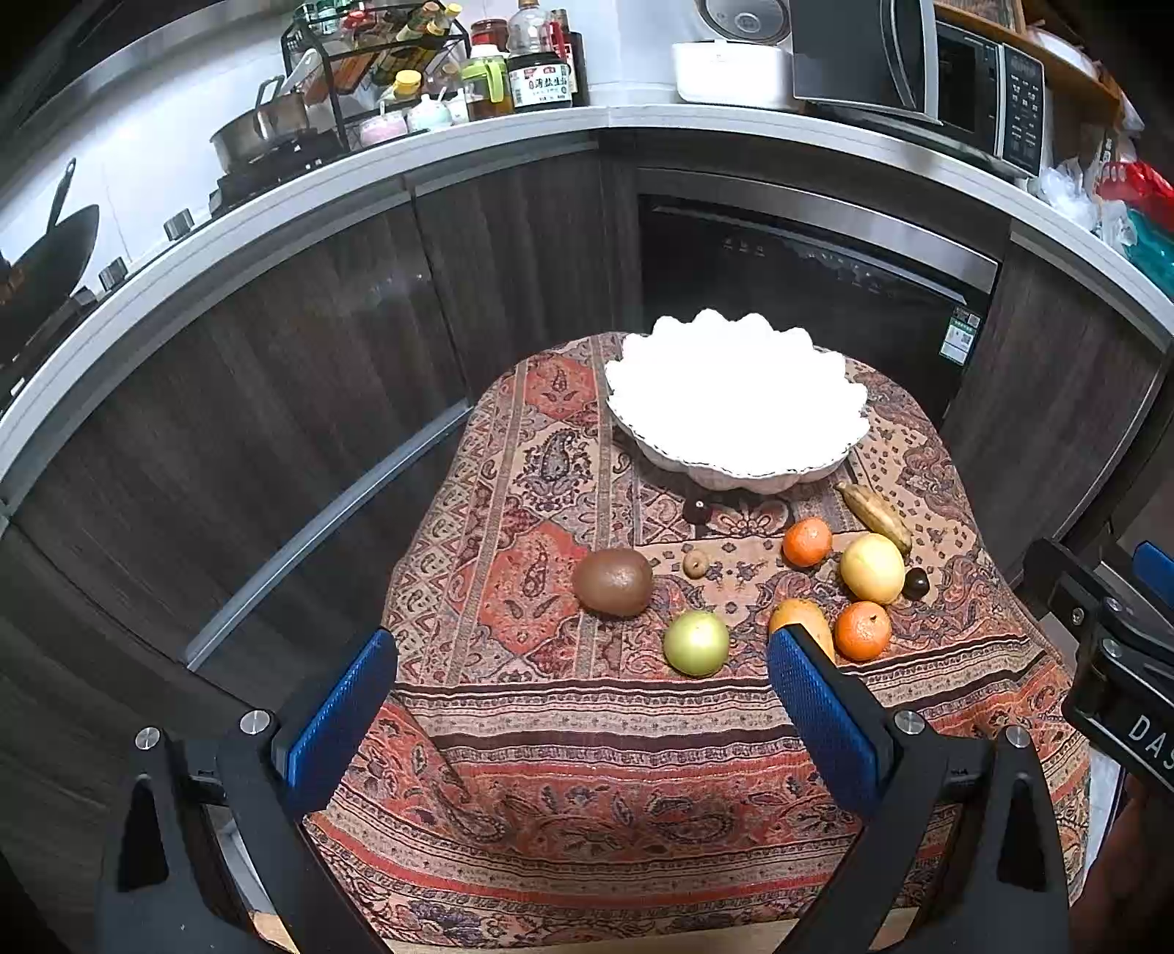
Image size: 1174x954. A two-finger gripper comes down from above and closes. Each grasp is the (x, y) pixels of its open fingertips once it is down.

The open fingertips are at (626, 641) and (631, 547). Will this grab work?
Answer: Yes

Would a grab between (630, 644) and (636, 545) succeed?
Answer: Yes

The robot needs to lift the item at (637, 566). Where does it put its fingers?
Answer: [[558, 584], [668, 589]]

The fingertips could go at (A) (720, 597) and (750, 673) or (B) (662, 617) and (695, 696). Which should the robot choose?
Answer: B

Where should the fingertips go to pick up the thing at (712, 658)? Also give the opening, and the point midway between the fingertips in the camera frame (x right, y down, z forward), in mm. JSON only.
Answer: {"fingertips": [[651, 638], [738, 663]], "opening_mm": 70, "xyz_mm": [85, 114, 317]}

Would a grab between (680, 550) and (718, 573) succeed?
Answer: Yes

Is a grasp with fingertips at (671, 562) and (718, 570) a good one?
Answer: Yes

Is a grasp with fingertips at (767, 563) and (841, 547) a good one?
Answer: Yes

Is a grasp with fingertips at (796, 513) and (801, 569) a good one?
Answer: No

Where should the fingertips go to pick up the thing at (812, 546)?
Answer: [[761, 552], [842, 545]]

